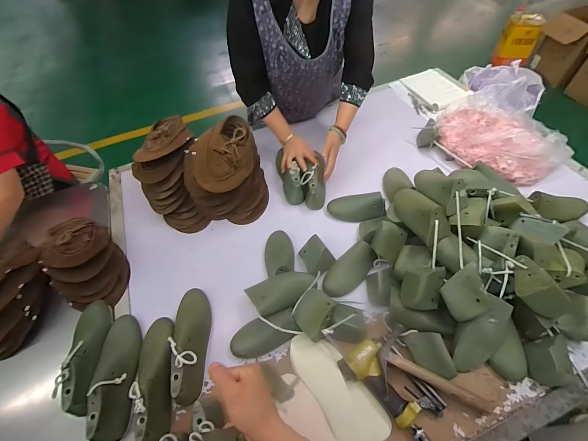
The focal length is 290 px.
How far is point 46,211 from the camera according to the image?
97.4cm

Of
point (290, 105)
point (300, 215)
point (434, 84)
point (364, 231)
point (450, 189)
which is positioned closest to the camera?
point (450, 189)

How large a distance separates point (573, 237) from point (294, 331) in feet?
2.415

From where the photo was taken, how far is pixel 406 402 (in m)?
0.586

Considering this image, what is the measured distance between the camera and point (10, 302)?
69.2cm

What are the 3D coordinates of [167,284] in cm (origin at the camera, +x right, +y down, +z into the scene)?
(-35.8, 18.1, 81.9)

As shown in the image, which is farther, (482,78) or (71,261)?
(482,78)

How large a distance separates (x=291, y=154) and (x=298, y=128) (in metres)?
0.297

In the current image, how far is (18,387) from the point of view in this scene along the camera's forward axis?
28.09 inches

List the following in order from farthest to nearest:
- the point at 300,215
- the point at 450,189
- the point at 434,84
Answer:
1. the point at 434,84
2. the point at 300,215
3. the point at 450,189

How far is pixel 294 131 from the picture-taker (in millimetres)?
1203

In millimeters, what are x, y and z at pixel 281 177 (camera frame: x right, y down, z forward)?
(-42, -147, 991)

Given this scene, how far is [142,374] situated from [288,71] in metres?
0.883

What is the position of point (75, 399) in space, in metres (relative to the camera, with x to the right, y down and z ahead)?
(-0.446, 0.365, 0.589)

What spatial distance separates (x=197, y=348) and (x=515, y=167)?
3.354 feet

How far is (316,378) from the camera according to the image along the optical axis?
0.637 meters

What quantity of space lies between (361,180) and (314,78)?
419 millimetres

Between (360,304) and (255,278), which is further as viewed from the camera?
(255,278)

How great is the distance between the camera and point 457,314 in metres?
0.597

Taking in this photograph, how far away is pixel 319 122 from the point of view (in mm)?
1217

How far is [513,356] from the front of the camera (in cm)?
61.4

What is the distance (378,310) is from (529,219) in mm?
437

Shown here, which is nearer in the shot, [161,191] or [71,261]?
[71,261]
